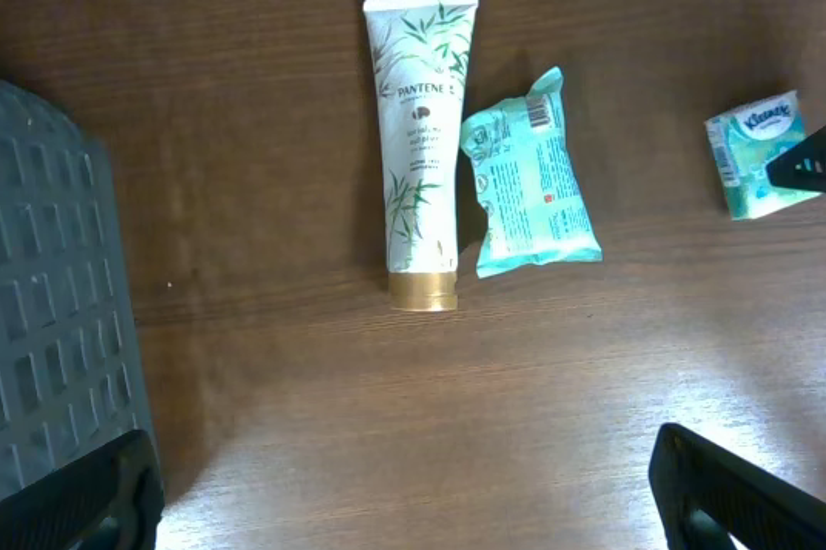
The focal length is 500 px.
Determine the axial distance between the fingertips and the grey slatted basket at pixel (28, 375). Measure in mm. 125 millimetres.
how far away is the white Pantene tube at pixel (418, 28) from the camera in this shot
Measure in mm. 327 millimetres.
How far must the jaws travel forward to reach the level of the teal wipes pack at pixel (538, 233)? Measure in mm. 242 millimetres.
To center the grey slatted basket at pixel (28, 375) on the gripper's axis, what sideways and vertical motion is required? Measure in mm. Left: 185 millimetres, down: 77 millimetres.
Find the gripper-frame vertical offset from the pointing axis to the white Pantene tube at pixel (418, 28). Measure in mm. Up: 75 millimetres.
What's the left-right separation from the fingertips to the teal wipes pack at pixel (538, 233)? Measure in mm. Right: 87 millimetres.
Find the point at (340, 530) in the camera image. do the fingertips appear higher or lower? Higher.
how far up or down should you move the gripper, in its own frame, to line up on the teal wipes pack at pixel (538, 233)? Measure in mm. Down: 48 millimetres.
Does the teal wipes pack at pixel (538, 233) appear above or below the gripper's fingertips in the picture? Above.
